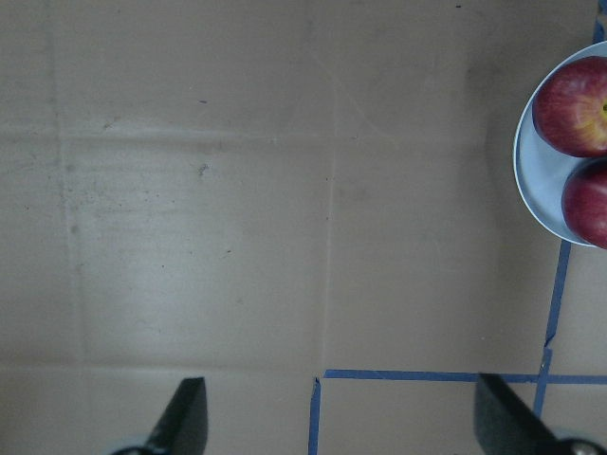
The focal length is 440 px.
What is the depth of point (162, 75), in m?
0.395
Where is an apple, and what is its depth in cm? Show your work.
Pixel: (570, 103)
Endpoints: (569, 63), (569, 154)
Size in pixels = 154 - 63 = 91 px
Actual size ≈ 7.1 cm
Depth = focal length × actual size / size in pixels = 440 × 7.1 / 91 = 34.3 cm
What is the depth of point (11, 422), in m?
0.468
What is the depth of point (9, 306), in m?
0.441
